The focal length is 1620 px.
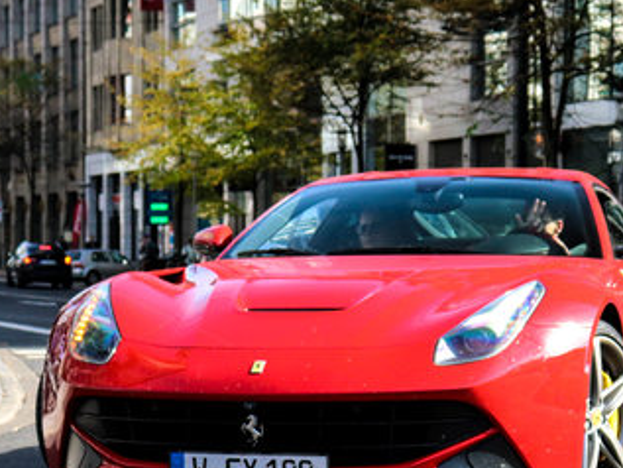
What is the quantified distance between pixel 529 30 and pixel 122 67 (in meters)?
43.0

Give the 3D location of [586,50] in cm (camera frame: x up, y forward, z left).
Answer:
(387, 3458, -580)

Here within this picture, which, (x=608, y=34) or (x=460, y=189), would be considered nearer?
(x=460, y=189)

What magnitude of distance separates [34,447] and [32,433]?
736 mm

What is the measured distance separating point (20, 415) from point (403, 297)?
16.8ft

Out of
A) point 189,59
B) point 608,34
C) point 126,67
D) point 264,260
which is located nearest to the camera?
point 264,260

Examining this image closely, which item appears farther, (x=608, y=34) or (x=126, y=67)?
(x=126, y=67)

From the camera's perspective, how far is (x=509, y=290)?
5.75 m

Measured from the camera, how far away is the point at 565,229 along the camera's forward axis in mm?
6899

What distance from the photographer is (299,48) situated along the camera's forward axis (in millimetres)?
38683

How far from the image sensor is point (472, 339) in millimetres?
5441

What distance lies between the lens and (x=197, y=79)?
178 ft

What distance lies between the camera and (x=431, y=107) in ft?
153

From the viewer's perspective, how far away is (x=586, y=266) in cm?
647

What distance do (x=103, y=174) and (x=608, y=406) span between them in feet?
226

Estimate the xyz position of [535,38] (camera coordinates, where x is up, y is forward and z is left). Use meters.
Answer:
(3.62, 30.41, -4.15)

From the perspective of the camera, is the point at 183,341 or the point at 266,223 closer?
the point at 183,341

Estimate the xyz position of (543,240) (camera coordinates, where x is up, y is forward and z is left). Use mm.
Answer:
(-29, 6706, -953)

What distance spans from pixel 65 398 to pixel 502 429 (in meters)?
1.54

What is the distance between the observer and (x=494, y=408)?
5.32m

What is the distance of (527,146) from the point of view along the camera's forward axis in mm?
31883

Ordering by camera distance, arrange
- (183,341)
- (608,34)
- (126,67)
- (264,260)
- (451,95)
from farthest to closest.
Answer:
(126,67), (451,95), (608,34), (264,260), (183,341)

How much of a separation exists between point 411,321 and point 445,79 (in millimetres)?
40521
